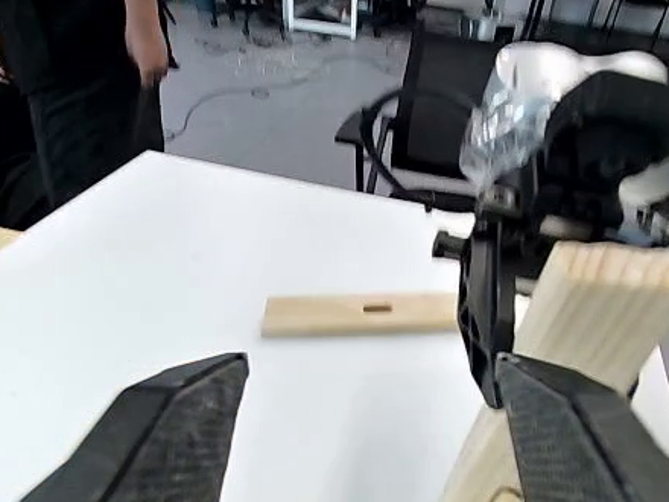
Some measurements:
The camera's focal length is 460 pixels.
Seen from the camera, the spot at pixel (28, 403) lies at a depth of three hundred fifty-five millimetres.
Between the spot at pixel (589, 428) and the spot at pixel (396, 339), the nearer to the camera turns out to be the spot at pixel (589, 428).
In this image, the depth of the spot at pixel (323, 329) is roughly four hundred twenty-three millimetres.
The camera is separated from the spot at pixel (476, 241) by two hundred twenty-two millimetres.
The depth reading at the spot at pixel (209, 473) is seventy-five millimetres.
